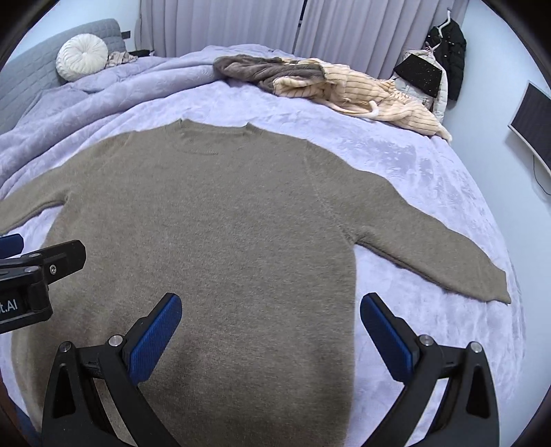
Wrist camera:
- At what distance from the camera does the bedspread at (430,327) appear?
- Roughly 7.0 inches from the viewpoint.
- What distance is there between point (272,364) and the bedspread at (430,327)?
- Looks like 7.5 inches.
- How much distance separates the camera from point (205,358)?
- 5.8 inches, roughly.
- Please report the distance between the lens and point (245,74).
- The camera is 19.2 inches from point (245,74).
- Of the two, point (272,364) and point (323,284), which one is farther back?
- Point (323,284), it's more distant.
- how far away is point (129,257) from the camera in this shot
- Its depth is about 7.6 inches.
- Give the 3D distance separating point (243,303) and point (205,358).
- Just about 2.4 inches.
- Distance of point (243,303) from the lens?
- Looks like 7.1 inches.
